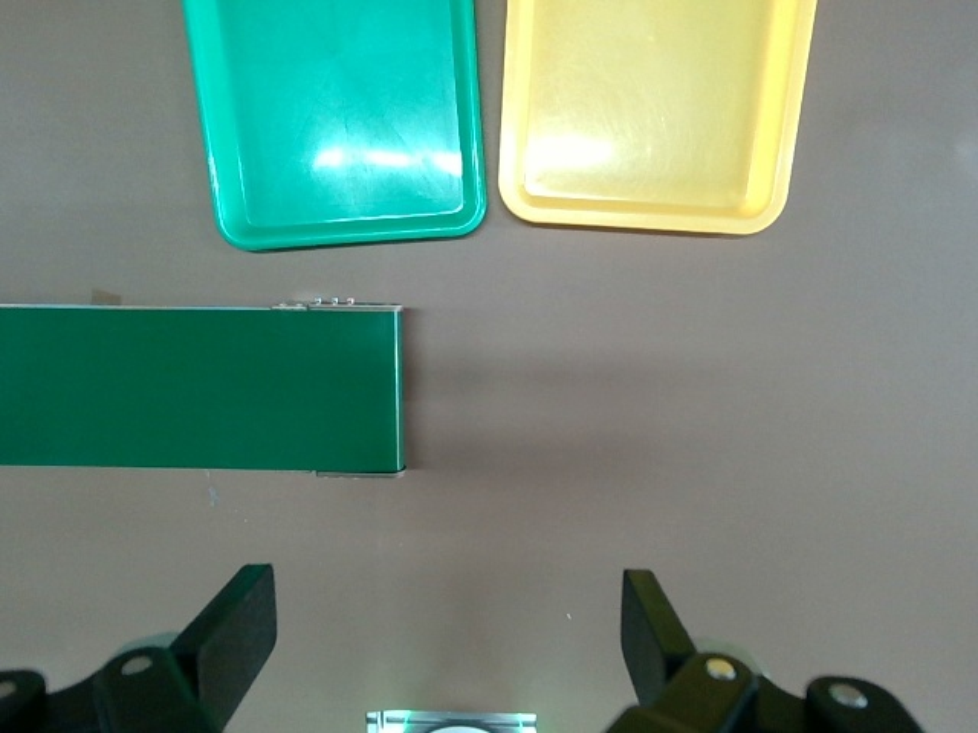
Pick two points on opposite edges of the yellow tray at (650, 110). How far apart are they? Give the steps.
True size: about 26.6 cm
Edge pixels: (502, 105), (798, 117)
Apparent size = sqrt((798 - 502)^2 + (117 - 105)^2) = 296 px
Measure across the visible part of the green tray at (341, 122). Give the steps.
True size: about 25.1 cm
Edge pixels: (202, 126), (478, 108)
Apparent size = sqrt((478 - 202)^2 + (126 - 108)^2) = 277 px
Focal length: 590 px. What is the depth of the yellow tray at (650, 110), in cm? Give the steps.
Depth = focal length * true size / apparent size = 590 * 26.6 / 296 = 53.0 cm
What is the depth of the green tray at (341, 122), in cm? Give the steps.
Depth = focal length * true size / apparent size = 590 * 25.1 / 277 = 53.5 cm
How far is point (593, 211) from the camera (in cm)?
54.5
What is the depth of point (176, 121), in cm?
55.2
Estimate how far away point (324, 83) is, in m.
0.54
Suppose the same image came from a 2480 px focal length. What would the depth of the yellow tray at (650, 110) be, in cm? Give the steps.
Depth = focal length * true size / apparent size = 2480 * 26.6 / 296 = 222.9 cm
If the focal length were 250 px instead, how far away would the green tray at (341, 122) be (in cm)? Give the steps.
Depth = focal length * true size / apparent size = 250 * 25.1 / 277 = 22.7 cm
